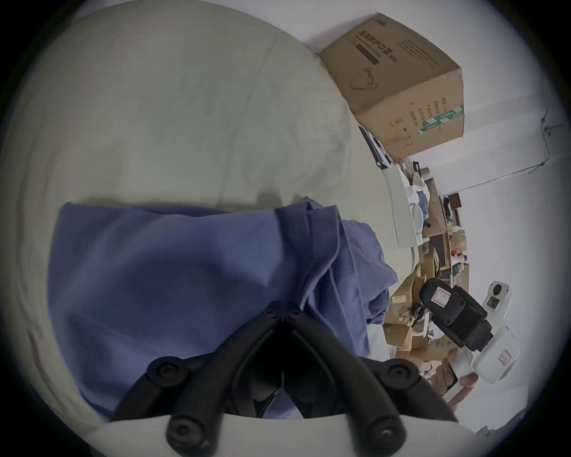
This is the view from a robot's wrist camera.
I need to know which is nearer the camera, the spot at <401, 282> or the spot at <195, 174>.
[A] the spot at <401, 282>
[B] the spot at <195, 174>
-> [B]
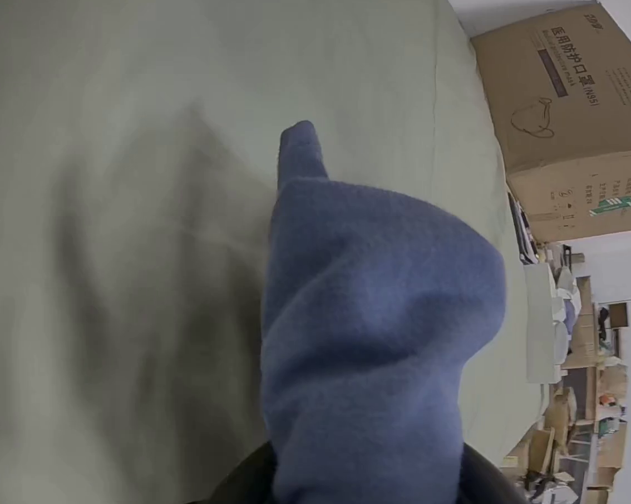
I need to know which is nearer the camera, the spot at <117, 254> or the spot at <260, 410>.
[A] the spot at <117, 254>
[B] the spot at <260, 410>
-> [A]
